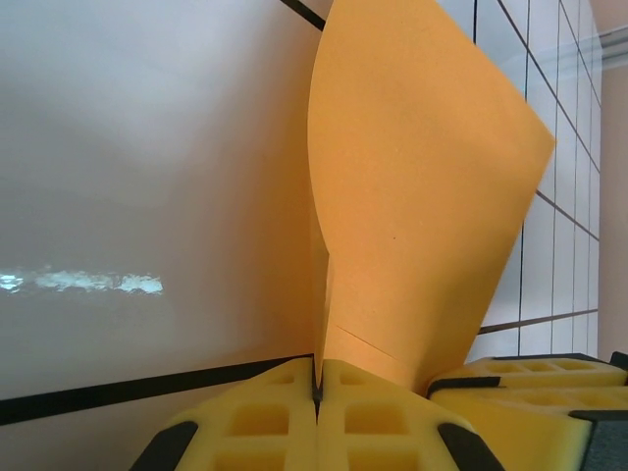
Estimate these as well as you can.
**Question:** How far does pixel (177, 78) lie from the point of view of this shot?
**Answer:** 83 mm

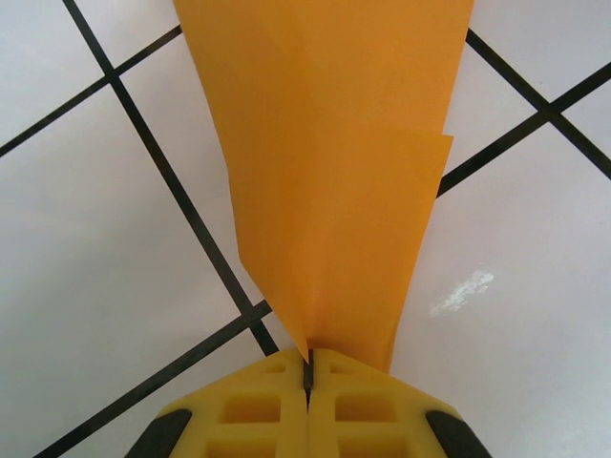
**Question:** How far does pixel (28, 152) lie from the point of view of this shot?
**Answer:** 132 mm

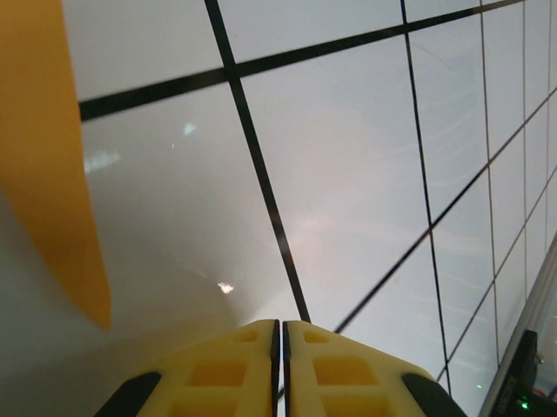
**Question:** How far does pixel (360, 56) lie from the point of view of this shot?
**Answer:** 130 mm

